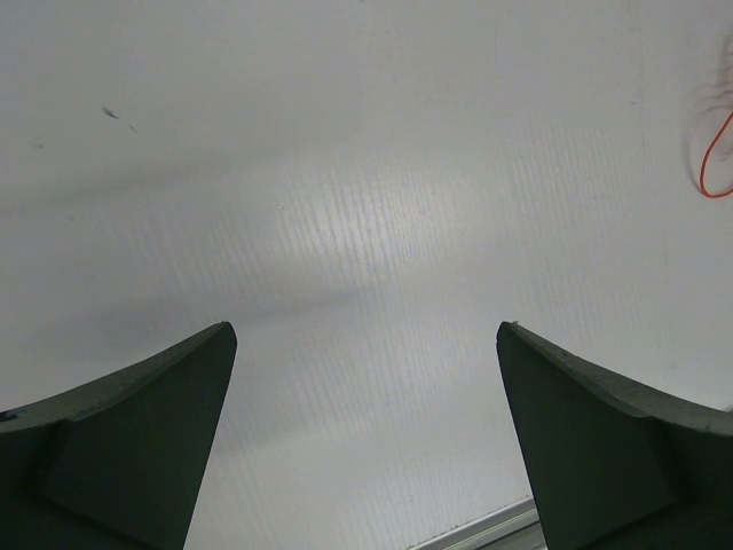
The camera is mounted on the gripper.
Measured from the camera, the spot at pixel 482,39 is 24 centimeters away.
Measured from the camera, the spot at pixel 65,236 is 21 centimeters away.
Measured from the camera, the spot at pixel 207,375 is 13 centimeters away.
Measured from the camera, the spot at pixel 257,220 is 23 centimeters away.
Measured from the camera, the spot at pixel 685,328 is 30 centimeters away.
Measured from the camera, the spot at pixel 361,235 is 24 centimeters away.
